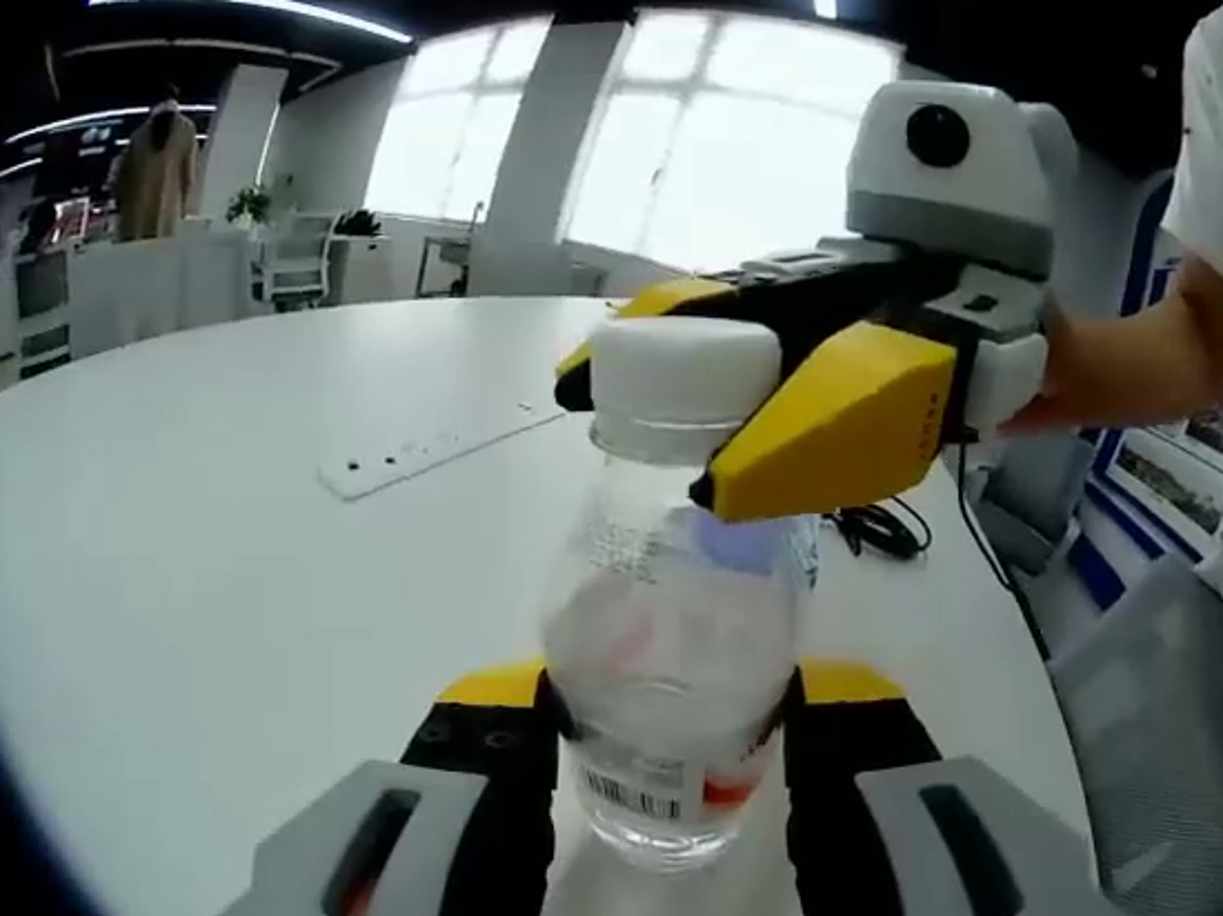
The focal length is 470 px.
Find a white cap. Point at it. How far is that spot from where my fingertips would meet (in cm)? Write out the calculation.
Where the fingertips would meet: pixel (662, 636), depth ≈ 12.4 cm
White cap: pixel (674, 381), depth ≈ 7.1 cm
Ahead = object depth - fingertip depth = 7.1 - 12.4 = -5.3 cm
Right of the fingertips ≈ 0.3 cm
Down from the fingertips ≈ -6.2 cm
Distance = √(ahead² + right² + down²) = √((-5.3)² + 0.3² + (-6.2)²) = 8.2 cm
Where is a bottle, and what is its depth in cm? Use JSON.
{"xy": [674, 616], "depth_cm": 7.7}
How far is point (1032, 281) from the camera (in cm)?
11.2
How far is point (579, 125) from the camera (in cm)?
242.4
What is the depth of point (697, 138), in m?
2.286
